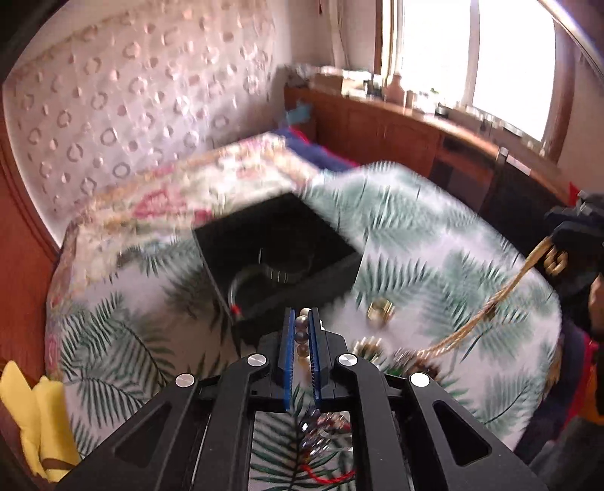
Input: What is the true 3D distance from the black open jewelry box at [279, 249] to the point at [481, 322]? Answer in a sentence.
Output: Measured point to point, the black open jewelry box at [279, 249] and the point at [481, 322] are 27.1 cm apart.
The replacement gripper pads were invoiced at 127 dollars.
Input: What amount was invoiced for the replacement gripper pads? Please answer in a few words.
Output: 127 dollars
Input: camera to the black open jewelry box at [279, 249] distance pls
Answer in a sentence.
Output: From the viewpoint of this photo, the black open jewelry box at [279, 249] is 28.0 cm away.
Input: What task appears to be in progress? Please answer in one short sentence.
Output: Jewelry appears to be being picked up and sorted with grippers.
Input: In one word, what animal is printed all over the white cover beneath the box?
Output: Leaves
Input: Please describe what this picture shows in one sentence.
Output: A gripper is positioned over a bed with a leaf-patterned cover, on which an open black box and assorted jewelry are lying, with a wooden cabinet and a window in the background.
